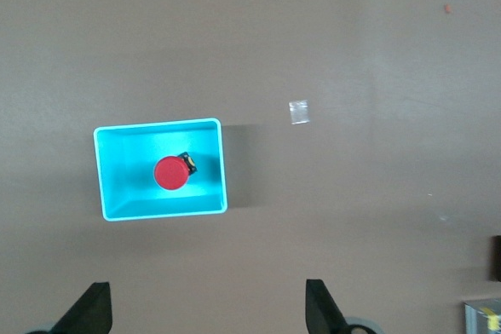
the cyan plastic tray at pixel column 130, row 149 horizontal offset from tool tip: left 12.4 centimeters
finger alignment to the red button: left 5.5 centimeters and up 3.9 centimeters
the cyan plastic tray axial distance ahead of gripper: 28.2 centimeters
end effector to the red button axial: 20.6 centimeters
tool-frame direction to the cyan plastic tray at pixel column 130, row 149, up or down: up
